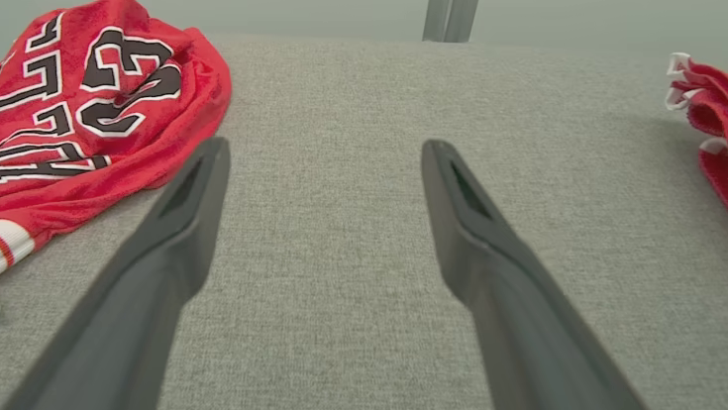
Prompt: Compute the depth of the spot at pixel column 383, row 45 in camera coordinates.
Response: approximately 430 mm

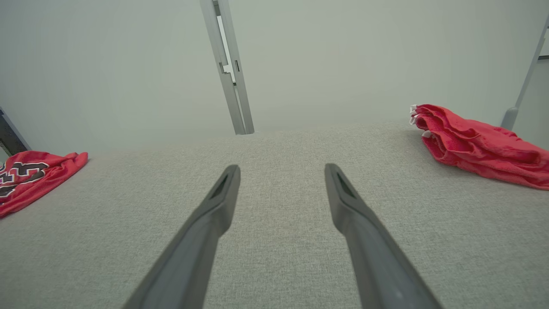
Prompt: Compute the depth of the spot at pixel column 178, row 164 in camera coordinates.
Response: approximately 398 mm

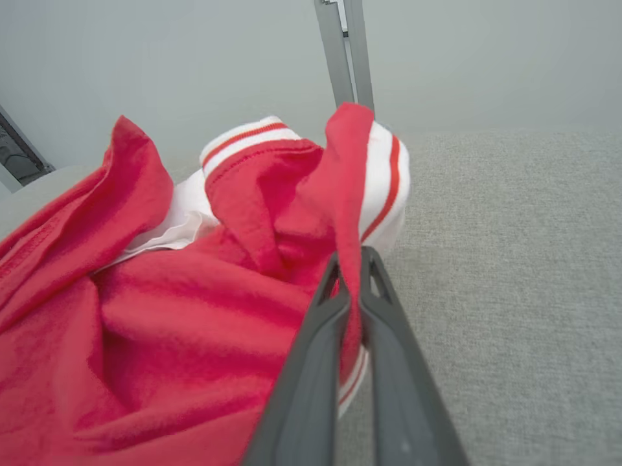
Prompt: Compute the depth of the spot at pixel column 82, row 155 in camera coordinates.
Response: approximately 976 mm

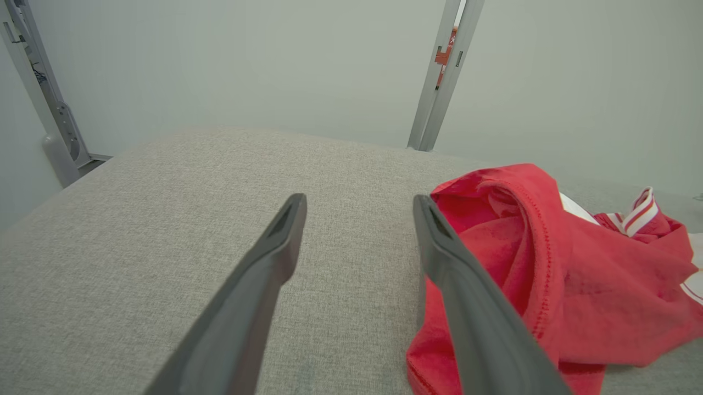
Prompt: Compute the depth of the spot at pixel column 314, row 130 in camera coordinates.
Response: approximately 733 mm

